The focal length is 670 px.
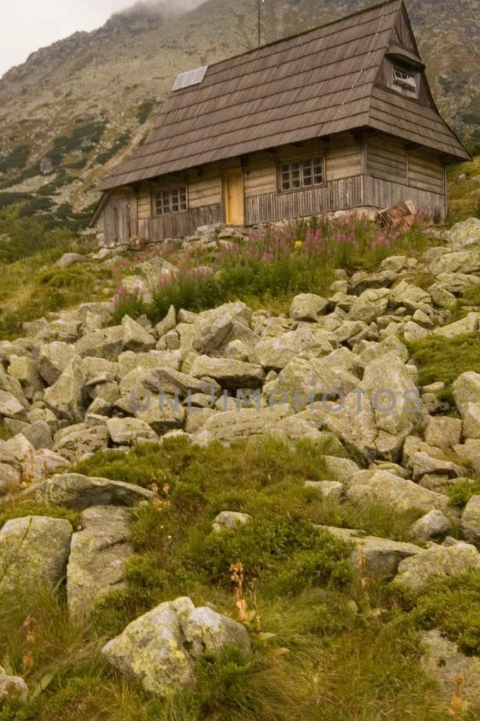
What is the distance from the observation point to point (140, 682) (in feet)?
13.0

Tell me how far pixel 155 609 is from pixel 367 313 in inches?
318

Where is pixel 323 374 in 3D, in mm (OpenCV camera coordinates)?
(1094, 184, 8740)

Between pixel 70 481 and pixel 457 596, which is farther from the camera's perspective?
pixel 70 481

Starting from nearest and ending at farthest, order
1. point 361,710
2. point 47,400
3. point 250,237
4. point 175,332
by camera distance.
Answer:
1. point 361,710
2. point 47,400
3. point 175,332
4. point 250,237

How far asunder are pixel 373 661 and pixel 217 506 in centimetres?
217

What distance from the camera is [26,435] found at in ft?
28.3

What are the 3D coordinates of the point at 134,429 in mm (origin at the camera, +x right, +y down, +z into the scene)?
(-1242, 817, 7954)

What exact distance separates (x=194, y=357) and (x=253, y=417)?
105 inches

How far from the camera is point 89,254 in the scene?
23.3 meters

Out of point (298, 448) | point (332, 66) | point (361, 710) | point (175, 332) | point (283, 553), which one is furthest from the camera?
point (332, 66)

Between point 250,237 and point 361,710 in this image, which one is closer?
point 361,710

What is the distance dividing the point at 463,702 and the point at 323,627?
3.65 feet

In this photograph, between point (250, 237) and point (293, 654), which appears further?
point (250, 237)

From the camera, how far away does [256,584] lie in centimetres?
503

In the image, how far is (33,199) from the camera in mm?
77518

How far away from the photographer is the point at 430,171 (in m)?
25.6

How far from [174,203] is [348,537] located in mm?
24479

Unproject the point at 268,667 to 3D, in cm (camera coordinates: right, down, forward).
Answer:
(18, 191, 404)

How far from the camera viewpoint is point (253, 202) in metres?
25.1

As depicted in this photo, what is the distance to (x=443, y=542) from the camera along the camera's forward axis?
5515 mm

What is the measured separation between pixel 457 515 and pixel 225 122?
2402 cm

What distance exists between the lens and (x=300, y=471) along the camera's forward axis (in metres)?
6.57
